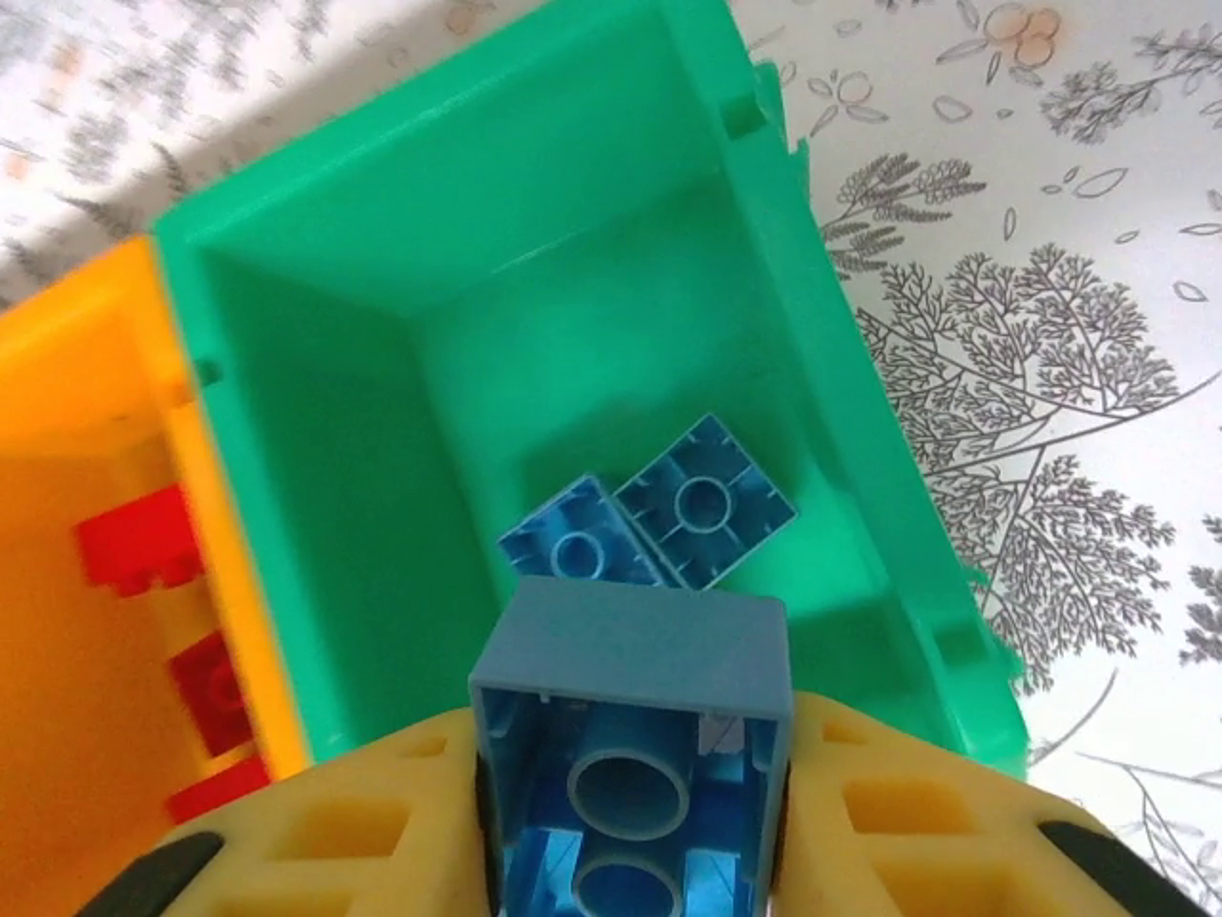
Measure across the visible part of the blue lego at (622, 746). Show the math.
Actual size ≈ 3.0 cm
Edges: (480, 746), (789, 746)
Apparent size = 789 - 480 = 309 px
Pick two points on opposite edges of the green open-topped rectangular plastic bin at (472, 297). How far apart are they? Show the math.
Actual size ≈ 11.7 cm
Edges: (265, 595), (865, 353)
Apparent size = √((865 - 265)² + (595 - 353)²) = 647 px
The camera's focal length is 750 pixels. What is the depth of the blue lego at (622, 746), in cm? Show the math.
Distance from the camera = focal length × actual size / apparent size = 750 × 3.0 / 309 = 7.3 cm
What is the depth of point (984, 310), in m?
0.181
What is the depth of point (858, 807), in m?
0.070
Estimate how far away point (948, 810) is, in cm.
6.6
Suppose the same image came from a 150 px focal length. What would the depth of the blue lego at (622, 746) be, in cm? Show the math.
Distance from the camera = focal length × actual size / apparent size = 150 × 3.0 / 309 = 1.5 cm
